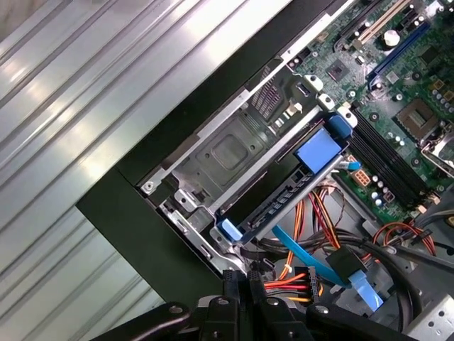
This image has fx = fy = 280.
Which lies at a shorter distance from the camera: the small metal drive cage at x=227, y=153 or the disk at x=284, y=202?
The closer one is the disk.
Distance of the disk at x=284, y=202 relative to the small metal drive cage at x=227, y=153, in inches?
My estimate is 6 inches.
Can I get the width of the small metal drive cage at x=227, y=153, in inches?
That'd be about 3 inches.
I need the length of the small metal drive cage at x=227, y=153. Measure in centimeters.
Looks like 14 centimeters.
